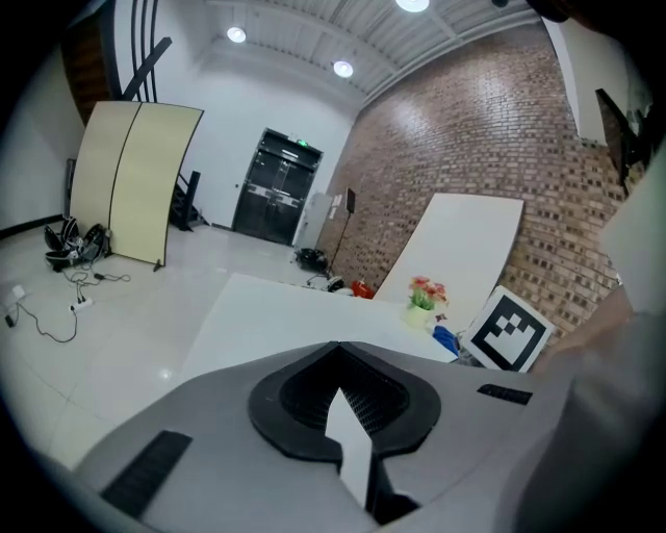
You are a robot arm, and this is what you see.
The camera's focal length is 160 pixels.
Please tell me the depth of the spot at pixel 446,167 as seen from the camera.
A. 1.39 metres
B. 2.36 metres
A
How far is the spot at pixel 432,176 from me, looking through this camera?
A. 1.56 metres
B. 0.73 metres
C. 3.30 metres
A
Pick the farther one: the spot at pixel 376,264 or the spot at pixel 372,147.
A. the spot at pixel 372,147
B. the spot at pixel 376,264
A
